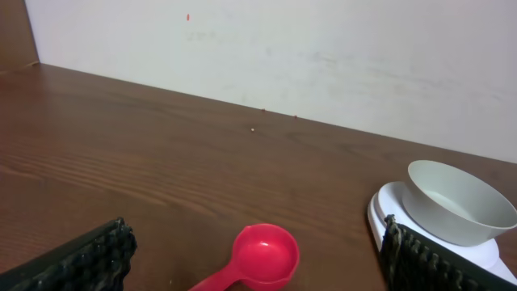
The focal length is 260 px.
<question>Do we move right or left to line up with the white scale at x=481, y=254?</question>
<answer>Right.</answer>
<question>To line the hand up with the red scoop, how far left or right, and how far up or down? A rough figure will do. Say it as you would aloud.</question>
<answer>Right: zero centimetres / down: fifteen centimetres.</answer>
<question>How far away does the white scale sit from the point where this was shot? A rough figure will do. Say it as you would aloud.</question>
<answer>Twenty-nine centimetres.</answer>
